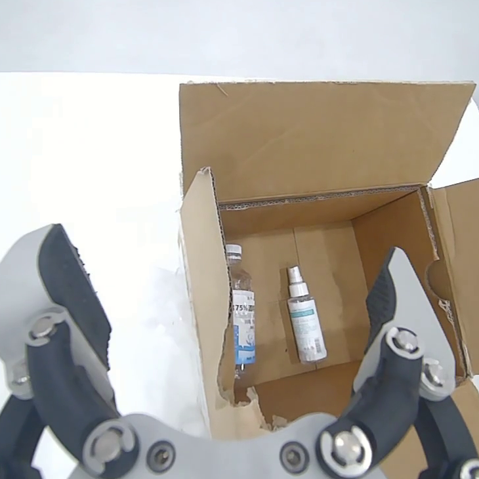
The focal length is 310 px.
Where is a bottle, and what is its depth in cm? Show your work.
Position in the image: (304, 318)
Edge pixels: (293, 267), (314, 361)
Span in pixels = sqrt((314 - 293)**2 + (361 - 267)**2) = 96 px
Physical span ~ 13.7 cm
Depth = focal length * physical span / span in pixels = 310 * 13.7 / 96 = 44.2 cm
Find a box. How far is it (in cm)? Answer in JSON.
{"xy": [316, 176], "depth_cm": 33.1}
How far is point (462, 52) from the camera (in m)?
1.609
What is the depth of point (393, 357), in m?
0.078
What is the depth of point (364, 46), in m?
1.464
